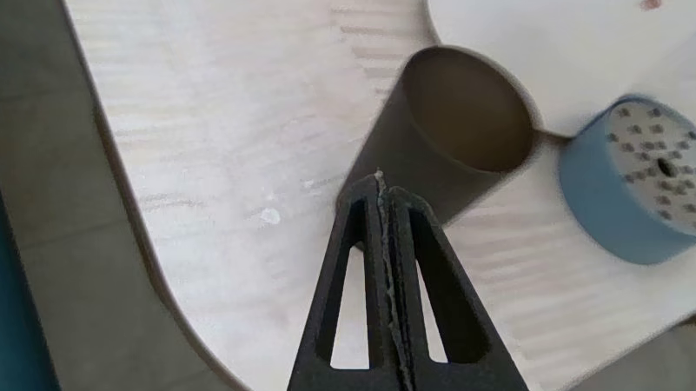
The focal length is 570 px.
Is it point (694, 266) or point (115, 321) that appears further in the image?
point (115, 321)

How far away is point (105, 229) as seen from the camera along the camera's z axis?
1147 mm

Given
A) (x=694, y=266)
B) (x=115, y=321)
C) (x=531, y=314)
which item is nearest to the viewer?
(x=531, y=314)

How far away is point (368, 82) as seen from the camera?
434 mm

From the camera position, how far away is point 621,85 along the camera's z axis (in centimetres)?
41.4

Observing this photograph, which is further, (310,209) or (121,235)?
(121,235)

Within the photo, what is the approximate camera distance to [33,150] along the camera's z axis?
46.25 inches

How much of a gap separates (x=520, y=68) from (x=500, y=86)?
0.127m

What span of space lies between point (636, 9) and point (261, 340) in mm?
301

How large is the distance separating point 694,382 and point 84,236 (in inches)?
62.50

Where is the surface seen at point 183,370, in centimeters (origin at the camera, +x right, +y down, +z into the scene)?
(-31.7, 33.7, 107.0)

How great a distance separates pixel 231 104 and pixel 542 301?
0.810ft

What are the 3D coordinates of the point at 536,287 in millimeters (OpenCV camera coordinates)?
(128, 63, 391)

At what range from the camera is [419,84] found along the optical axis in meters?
0.297

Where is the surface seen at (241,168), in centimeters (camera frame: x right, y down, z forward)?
(-6.7, -1.6, 35.4)

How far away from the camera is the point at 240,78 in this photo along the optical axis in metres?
0.391

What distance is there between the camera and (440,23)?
46.0 centimetres

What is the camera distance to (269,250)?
33.2 cm

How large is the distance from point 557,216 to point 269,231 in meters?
0.226

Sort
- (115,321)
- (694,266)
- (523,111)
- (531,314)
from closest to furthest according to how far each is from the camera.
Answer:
(523,111) → (531,314) → (694,266) → (115,321)

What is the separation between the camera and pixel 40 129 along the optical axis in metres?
1.206

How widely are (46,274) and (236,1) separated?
2.811 feet

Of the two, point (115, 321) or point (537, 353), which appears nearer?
point (537, 353)
